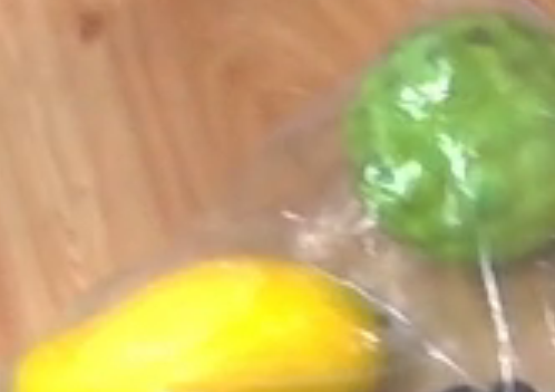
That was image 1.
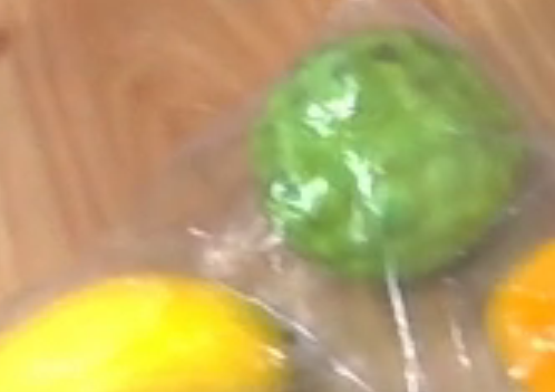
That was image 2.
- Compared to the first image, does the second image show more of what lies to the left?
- no
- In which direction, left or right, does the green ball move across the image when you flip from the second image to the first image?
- right
